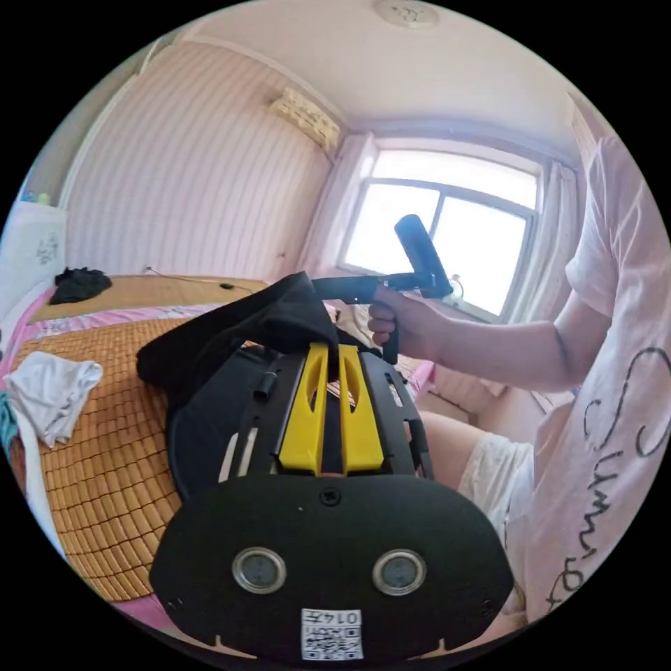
**pixel [347, 244] vs pixel [349, 355], which is further away**
pixel [347, 244]

**Is pixel [259, 260] at less than 3m from the camera? (Y/N)**
Y

**Given 1m, is pixel [281, 209] nearer the camera than that? (Y/N)**
N

**Pixel [327, 247] or pixel [207, 265]: which one is nearer the camera?**
pixel [207, 265]

**For this image, determine the depth of pixel [312, 213]. Give it in m.**
approximately 2.04m

**Calculate the distance from pixel [347, 244] to pixel [327, 247]. Give it in m.**
approximately 0.27m

